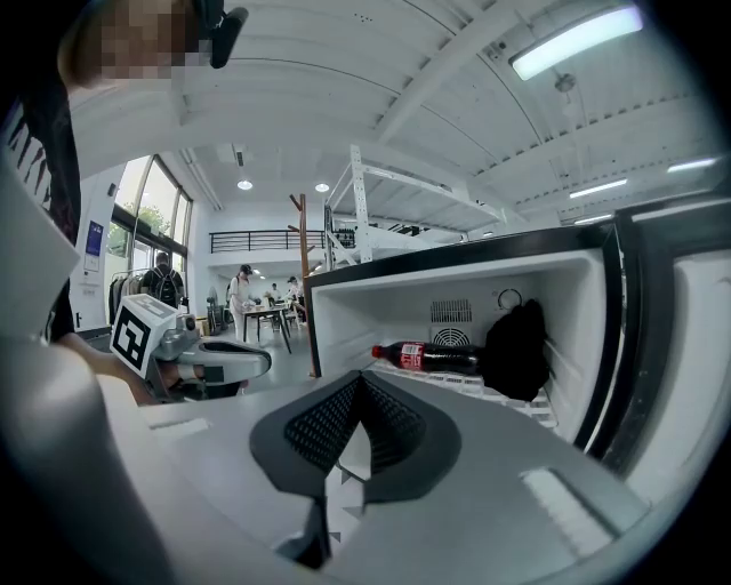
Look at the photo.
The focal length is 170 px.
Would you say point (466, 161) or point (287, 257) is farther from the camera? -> point (287, 257)
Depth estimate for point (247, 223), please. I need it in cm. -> 567 cm
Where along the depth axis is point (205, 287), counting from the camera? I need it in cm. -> 474 cm
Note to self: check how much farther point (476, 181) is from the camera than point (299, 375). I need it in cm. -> 68 cm
